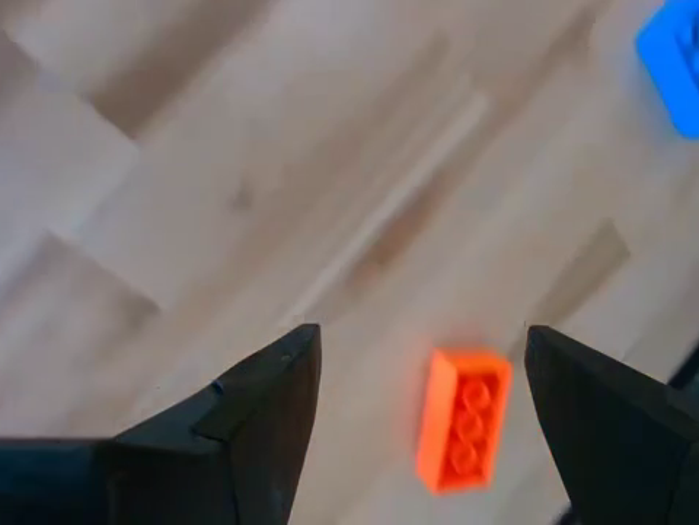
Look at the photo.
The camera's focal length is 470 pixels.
Swinging the camera right or left would put the orange block at [463, 417] closer to the centre of view. Which is it?
right
In a horizontally flipped copy of this photo, which side of the blue block at [696, 64] would the orange block at [463, 417] be on: left or right?
right
Of the left or right border of the picture, which does the blue block at [696, 64] sit nearer to?
right
